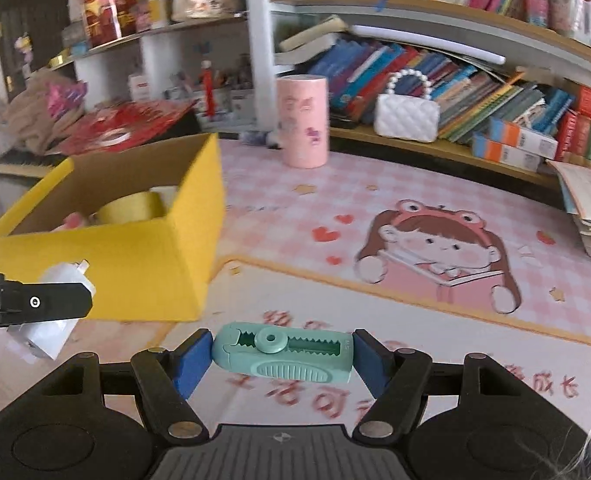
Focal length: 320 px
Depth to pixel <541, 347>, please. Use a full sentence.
Pixel <541, 347> has a depth from the camera of 25.4cm.
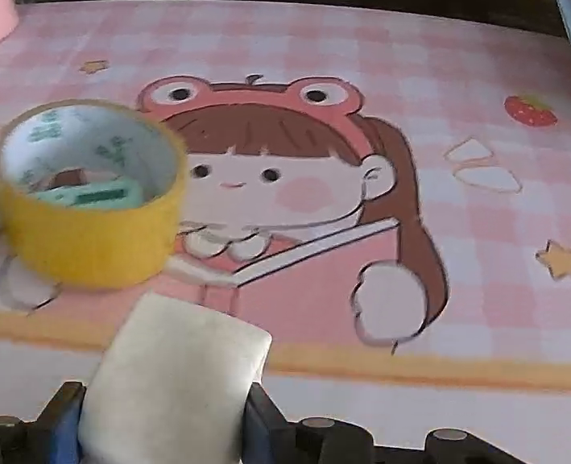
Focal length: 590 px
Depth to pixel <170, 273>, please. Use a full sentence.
Pixel <170, 273> has a depth from the camera of 26.8cm.
